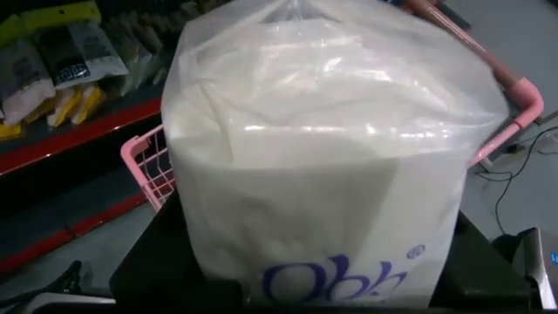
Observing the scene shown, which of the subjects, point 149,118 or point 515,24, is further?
point 515,24

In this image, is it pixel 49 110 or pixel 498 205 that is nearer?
pixel 49 110

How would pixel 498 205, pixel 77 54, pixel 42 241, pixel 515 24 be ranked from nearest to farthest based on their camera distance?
pixel 77 54 < pixel 42 241 < pixel 498 205 < pixel 515 24

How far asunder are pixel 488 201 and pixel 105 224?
5.549 feet

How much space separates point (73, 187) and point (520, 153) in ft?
6.823

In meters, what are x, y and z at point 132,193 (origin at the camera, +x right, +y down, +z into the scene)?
(-0.533, 0.128, 1.062)

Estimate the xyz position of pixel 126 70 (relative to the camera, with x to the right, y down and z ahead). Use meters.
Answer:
(-0.362, -0.214, 0.690)

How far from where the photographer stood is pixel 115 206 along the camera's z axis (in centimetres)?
103.6

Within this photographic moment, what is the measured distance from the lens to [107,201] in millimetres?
1033

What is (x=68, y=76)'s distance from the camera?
62.8 cm

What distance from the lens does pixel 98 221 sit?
1.015 m

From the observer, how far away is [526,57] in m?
2.135

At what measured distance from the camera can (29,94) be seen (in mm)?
631

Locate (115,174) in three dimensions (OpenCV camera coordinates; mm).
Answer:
(-602, 57, 1069)

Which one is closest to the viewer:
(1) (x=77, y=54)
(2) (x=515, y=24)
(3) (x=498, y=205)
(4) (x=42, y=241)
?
(1) (x=77, y=54)

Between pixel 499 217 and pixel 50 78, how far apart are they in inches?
69.51

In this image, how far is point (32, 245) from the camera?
93.7 cm

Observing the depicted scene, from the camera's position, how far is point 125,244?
1051mm

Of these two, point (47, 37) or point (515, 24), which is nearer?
point (47, 37)

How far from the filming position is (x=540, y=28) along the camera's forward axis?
2309 millimetres

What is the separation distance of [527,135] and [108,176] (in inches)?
81.19

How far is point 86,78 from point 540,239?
5.069 feet

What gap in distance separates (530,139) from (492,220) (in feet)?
1.833
